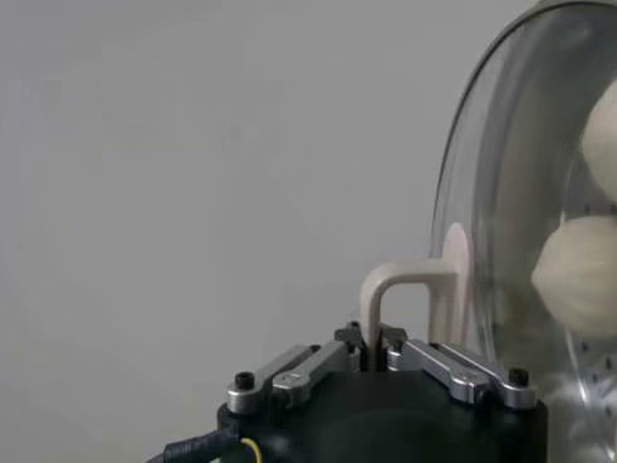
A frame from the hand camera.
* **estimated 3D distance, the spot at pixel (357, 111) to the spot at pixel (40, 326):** 49 cm.
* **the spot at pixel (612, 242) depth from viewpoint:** 23 cm.
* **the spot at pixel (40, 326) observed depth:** 56 cm.
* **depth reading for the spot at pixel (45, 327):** 56 cm.
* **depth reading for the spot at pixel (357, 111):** 49 cm.
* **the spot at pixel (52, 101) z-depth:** 54 cm.
